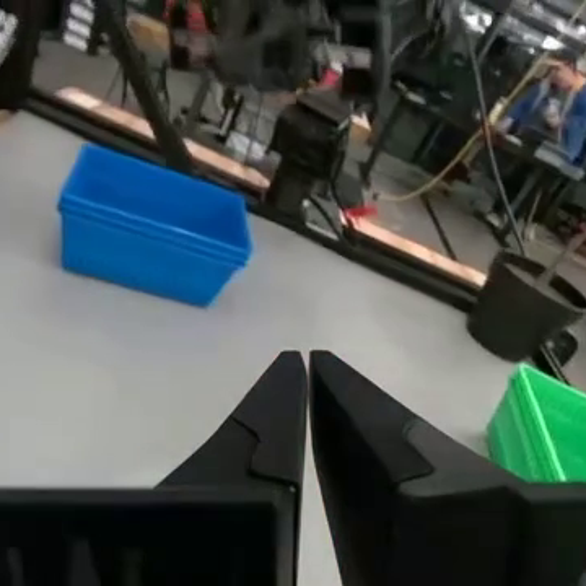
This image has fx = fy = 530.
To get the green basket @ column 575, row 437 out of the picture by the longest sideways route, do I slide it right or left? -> left
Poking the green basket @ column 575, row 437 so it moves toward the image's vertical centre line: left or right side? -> right
